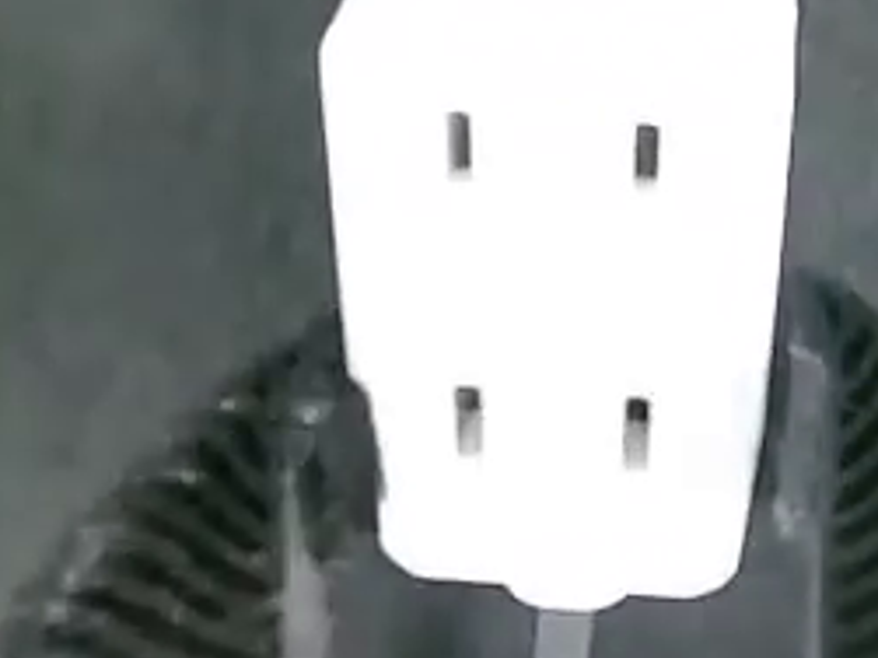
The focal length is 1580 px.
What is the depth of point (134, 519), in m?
0.10
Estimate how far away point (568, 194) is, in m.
0.11
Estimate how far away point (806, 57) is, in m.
0.13
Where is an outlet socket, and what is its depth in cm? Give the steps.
Pixel: (561, 239)
Edge pixels: (333, 248), (776, 273)
Span in the image = sqrt((776 - 333)^2 + (273 - 248)^2) = 444 px
Physical span: about 3.1 cm
Depth = focal length * physical span / span in the image = 1580 * 3.1 / 444 = 11.0 cm
